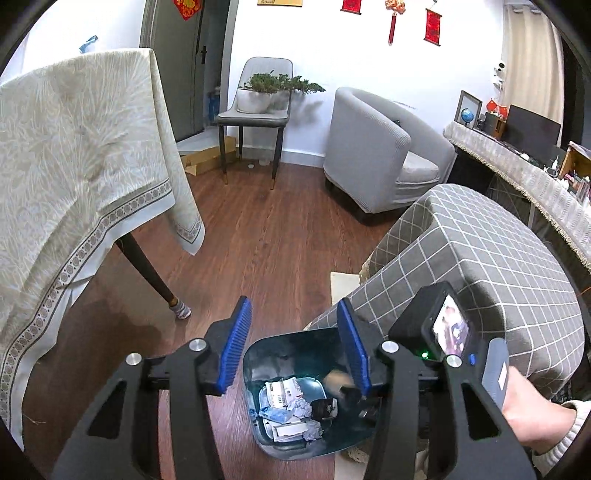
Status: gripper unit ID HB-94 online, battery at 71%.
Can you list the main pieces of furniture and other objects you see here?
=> Armchair, chair, covered tables, potted plant, monitor, bin
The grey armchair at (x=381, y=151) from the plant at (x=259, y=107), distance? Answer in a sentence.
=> The real-world distance between the grey armchair at (x=381, y=151) and the plant at (x=259, y=107) is approximately 29.5 inches.
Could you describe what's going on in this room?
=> A gripper with blue-tipped fingers is held over an open bin with some rubbish in it, and a person's hand is visible at the right. Around it is a room with a wood-look floor, an armchair, a chair holding greenery and cloth-covered furniture. Red decorations hang on the white wall.
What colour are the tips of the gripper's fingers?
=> Blue
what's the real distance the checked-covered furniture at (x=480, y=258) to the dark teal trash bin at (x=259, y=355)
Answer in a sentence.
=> Between the checked-covered furniture at (x=480, y=258) and the dark teal trash bin at (x=259, y=355), the distance is 16.1 inches.
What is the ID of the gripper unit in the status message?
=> The gripper unit's ID is HB-94.
